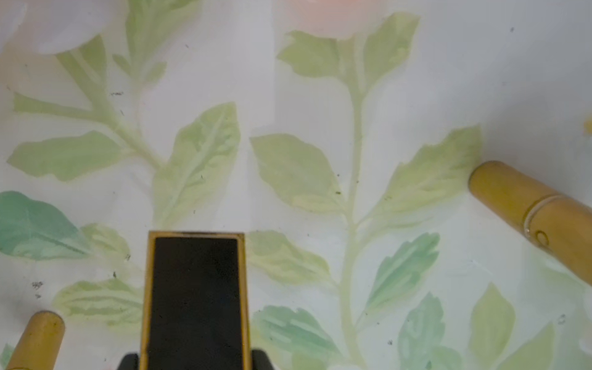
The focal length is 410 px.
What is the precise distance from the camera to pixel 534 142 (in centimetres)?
20.5

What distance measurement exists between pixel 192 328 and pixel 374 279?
0.143 m

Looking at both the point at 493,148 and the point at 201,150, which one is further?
the point at 493,148

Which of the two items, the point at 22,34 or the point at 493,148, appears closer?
the point at 22,34

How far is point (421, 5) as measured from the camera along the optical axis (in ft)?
0.556

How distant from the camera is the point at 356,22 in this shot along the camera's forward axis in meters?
0.166

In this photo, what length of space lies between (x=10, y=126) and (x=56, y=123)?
19 mm

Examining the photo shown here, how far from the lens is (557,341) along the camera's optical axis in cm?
25.7

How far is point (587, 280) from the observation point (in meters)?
0.161

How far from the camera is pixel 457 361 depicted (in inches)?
9.80

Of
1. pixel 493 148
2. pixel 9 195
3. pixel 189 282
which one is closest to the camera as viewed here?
pixel 189 282

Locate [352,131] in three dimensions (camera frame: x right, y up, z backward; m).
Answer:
(0.022, 0.022, -0.183)

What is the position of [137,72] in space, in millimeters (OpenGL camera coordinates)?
(-62, 41, -151)

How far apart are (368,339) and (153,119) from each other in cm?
15.0

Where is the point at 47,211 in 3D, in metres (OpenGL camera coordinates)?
(-0.108, -0.011, -0.164)

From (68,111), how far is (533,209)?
0.587ft

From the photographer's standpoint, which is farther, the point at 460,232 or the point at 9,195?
the point at 460,232

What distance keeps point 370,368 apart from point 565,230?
117 millimetres

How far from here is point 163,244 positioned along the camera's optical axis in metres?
0.092

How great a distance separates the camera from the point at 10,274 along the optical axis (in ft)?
0.562

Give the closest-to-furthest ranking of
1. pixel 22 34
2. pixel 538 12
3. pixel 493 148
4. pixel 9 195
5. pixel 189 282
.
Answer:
pixel 189 282 → pixel 22 34 → pixel 9 195 → pixel 538 12 → pixel 493 148

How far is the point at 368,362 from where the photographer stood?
237mm

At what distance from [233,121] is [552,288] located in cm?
17.7
